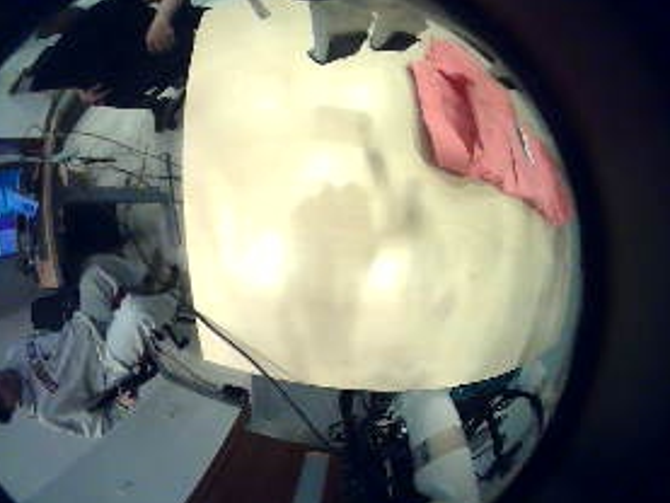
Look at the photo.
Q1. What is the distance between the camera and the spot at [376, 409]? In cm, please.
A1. approx. 33.1 centimeters

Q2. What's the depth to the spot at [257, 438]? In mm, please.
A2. approx. 807 millimeters

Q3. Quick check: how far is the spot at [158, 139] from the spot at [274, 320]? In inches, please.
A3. approx. 62.9 inches

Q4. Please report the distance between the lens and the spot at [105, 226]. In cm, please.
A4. approx. 68.2 centimeters

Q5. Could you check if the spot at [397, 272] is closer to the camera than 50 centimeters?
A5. yes

